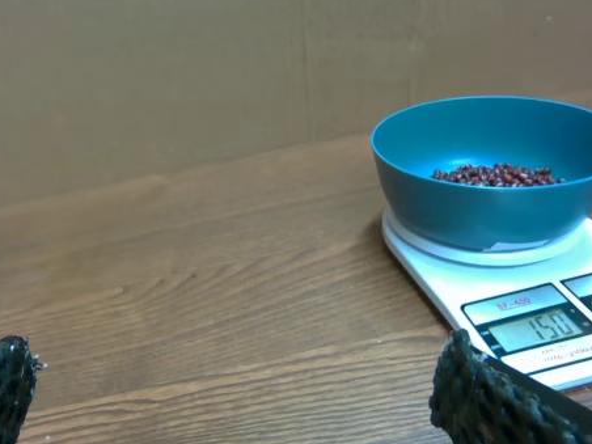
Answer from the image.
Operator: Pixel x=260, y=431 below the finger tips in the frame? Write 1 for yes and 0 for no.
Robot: 1
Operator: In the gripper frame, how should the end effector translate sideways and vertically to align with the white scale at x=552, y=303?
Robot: right: 20.4 cm; down: 10.4 cm
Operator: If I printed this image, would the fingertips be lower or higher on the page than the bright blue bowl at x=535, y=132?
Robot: lower
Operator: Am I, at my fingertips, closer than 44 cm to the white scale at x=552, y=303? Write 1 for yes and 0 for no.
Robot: 1
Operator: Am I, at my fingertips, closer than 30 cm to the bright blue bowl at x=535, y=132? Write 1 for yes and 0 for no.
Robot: 0
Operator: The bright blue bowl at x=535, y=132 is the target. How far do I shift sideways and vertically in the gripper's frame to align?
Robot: right: 24.9 cm; down: 2.6 cm
